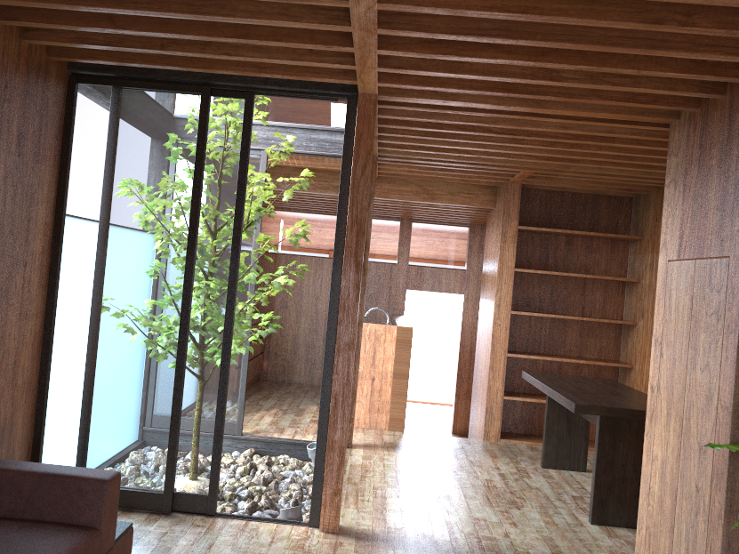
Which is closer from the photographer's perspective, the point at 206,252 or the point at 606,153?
the point at 206,252

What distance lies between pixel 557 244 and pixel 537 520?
3.30 metres

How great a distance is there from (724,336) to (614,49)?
130 centimetres

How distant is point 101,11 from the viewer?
308 cm

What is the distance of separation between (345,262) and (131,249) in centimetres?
115

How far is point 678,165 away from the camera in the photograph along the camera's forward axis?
406 cm

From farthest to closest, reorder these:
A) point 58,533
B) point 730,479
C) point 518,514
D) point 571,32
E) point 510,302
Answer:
1. point 510,302
2. point 518,514
3. point 730,479
4. point 571,32
5. point 58,533

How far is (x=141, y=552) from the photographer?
141 inches

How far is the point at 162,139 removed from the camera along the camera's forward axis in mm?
4165

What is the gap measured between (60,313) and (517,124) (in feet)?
9.09

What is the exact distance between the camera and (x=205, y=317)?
4.21m

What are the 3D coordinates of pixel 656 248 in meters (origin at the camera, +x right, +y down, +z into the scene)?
(2.41, -0.24, 6.68)

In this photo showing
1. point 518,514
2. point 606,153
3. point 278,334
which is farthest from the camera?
point 278,334

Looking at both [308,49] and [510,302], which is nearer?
[308,49]

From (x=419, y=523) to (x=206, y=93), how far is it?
2.62 meters

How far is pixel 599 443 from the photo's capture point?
15.5 ft

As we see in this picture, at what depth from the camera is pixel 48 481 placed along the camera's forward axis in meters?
3.02

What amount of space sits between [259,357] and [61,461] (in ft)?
16.3

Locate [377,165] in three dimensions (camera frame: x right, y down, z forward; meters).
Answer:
(0.07, -0.94, 6.68)

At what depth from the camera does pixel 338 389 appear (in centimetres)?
412

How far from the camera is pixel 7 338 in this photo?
3751 millimetres

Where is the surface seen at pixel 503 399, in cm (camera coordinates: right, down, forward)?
(125, 114, 741)

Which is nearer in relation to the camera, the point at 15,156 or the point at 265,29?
the point at 265,29
